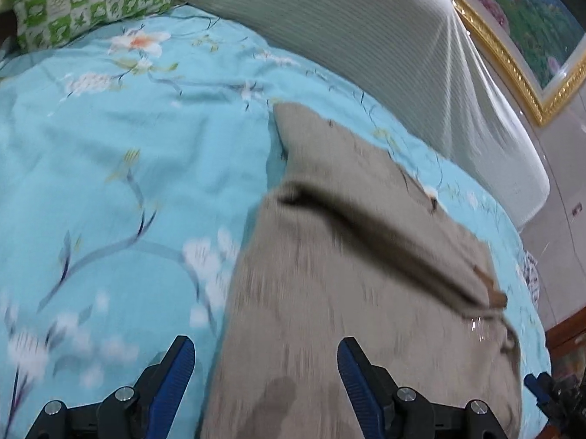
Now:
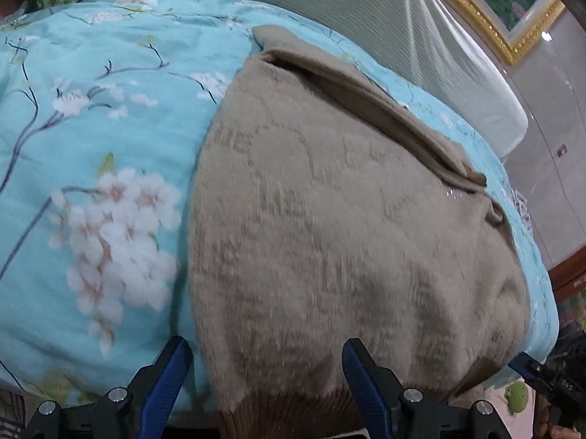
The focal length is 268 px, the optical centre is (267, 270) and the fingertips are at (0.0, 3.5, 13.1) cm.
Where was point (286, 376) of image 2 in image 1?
out of view
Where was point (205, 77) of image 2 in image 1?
[203, 253]
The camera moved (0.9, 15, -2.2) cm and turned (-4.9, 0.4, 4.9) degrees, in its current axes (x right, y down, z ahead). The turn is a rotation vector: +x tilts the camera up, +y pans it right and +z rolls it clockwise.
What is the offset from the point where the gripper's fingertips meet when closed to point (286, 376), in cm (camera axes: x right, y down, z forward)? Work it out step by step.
In image 1: out of view, so can't triangulate
Estimated depth ≈ 11.9 cm
Right of the camera ≈ 0.9 cm
Down from the camera ≈ 5.0 cm
From the fingertips = (right, down, depth) − fingertips = (0.9, 5.0, 11.9) − (0.0, 3.5, 13.1) = (0.9, 1.5, -1.2) cm
Between the fingers? maybe
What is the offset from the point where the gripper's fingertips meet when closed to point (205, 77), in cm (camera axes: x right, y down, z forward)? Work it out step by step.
In image 1: (203, 253)
Lens distortion: too large to triangulate
Estimated depth ≈ 17.8 cm
Right of the camera ≈ -5.2 cm
Down from the camera ≈ -16.3 cm
From the fingertips = (right, down, depth) − fingertips = (-5.2, -16.3, 17.8) − (0.0, 3.5, 13.1) = (-5.2, -19.8, 4.7) cm
Between the fingers? no
